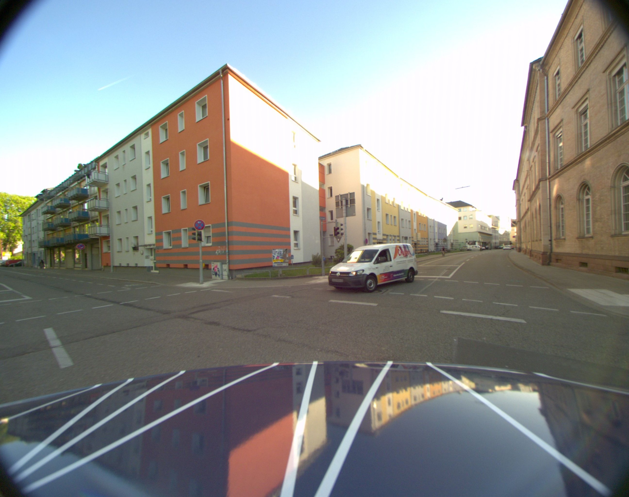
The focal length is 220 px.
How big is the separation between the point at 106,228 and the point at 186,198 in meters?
14.9

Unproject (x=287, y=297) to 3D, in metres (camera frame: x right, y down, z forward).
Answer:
(-1.07, 1.76, 8.28)

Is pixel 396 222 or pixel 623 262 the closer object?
pixel 623 262

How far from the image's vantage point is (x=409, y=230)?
1447 inches

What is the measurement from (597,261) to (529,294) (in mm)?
6118

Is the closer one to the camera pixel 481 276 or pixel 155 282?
pixel 481 276

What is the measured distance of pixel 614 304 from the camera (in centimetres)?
612

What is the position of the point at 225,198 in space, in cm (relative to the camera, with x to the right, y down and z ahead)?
(-531, -307, 1294)

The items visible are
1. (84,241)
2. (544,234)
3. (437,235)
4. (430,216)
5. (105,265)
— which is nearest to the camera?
(544,234)

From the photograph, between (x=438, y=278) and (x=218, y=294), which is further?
(x=438, y=278)

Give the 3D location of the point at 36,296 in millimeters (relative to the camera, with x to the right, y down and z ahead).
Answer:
(-13437, 2183, 10638)

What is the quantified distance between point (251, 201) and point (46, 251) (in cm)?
5112

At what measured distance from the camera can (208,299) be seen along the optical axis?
8.49 meters

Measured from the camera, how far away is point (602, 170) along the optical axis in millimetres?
9812

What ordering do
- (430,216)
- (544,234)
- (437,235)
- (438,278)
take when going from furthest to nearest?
(437,235)
(430,216)
(544,234)
(438,278)

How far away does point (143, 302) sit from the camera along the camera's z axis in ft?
27.8

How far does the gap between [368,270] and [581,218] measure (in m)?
12.9

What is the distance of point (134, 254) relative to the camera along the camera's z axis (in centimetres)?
2018

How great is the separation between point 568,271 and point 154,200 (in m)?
28.0

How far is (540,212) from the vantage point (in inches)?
674

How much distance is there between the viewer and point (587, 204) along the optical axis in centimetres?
1157

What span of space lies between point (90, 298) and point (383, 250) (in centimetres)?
1270

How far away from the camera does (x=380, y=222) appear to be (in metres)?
27.4
